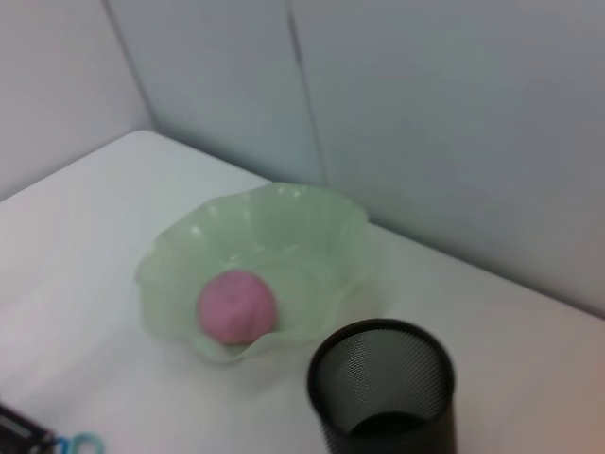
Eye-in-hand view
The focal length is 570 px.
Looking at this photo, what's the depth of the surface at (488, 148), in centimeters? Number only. 44.1
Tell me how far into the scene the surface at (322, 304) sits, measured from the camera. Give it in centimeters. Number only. 50.9
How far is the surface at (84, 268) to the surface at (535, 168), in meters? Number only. 0.464
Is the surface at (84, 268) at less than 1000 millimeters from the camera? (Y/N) Y
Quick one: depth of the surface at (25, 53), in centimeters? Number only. 73.7
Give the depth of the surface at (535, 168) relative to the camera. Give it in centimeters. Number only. 42.1
